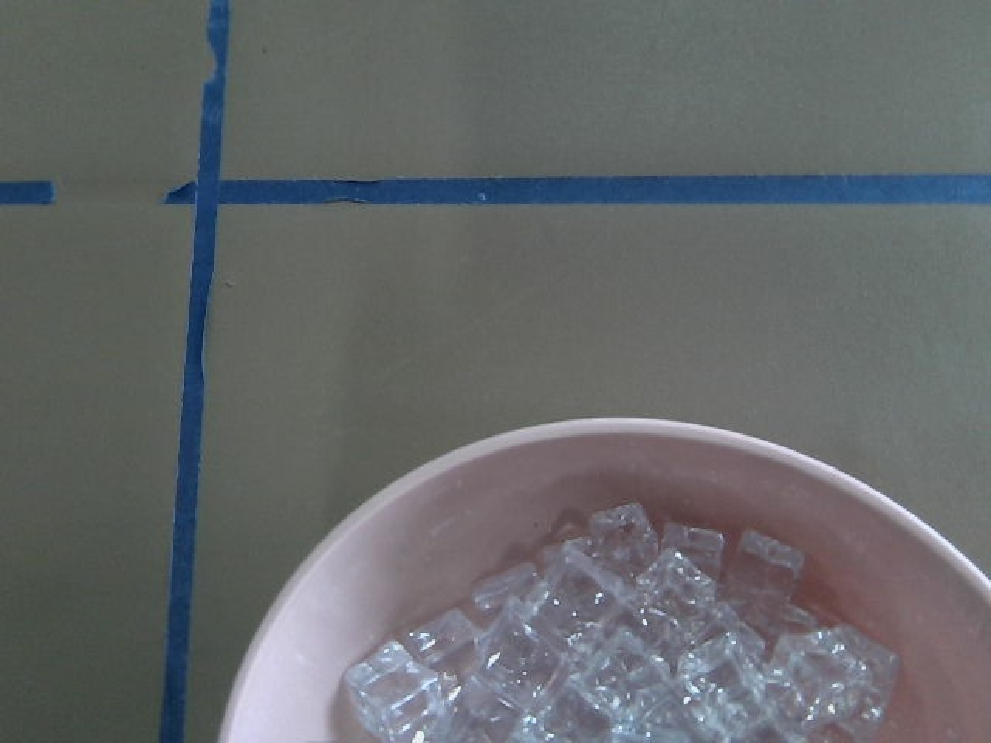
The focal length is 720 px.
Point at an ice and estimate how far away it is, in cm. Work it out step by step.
Position in the image: (700, 545)
Opposite edges: (665, 529), (720, 557)
Size in the image = √((720 - 665)² + (557 - 529)²) = 62 px
Physical size ≈ 1.9 cm
Distance from the camera = focal length × physical size / size in the image = 720 × 1.9 / 62 = 22.1 cm
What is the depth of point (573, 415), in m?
0.263
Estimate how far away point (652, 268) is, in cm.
26.0
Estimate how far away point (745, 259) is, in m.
0.255
